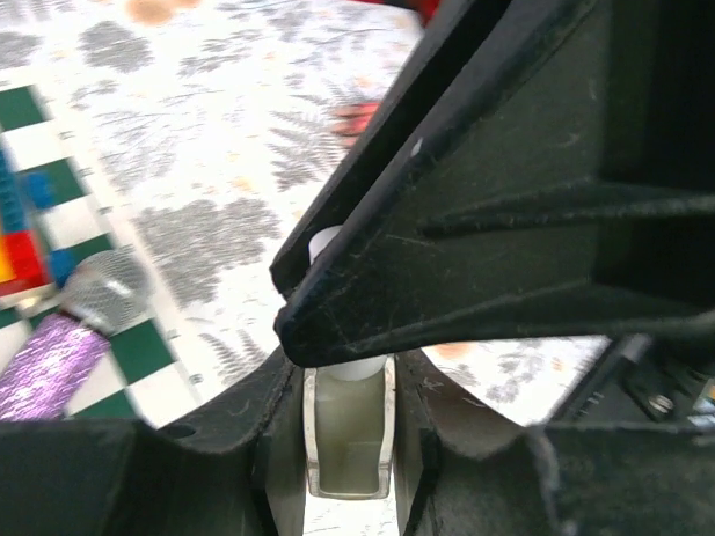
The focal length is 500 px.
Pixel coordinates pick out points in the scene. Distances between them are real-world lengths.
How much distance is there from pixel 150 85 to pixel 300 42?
163mm

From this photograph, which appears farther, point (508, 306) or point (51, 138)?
point (51, 138)

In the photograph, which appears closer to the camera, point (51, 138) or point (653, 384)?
point (51, 138)

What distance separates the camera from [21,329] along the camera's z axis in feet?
1.080

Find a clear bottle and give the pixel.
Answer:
(348, 445)

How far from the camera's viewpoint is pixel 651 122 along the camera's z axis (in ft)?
0.258

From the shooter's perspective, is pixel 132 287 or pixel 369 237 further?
pixel 132 287

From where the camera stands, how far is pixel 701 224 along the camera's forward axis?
0.084 meters

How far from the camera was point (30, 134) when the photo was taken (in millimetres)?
386

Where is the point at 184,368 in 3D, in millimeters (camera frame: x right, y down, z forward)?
(-123, 72, 352)

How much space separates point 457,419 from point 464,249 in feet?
0.093

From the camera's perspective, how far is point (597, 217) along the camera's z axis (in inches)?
3.14

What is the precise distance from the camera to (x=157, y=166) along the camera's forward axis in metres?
0.410

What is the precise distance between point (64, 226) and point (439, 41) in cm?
35.8

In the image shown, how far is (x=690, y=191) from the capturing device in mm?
80

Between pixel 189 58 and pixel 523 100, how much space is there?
0.463 m

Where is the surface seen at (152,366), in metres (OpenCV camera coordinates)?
(-0.143, 0.069, 0.346)

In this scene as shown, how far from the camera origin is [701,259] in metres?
0.086
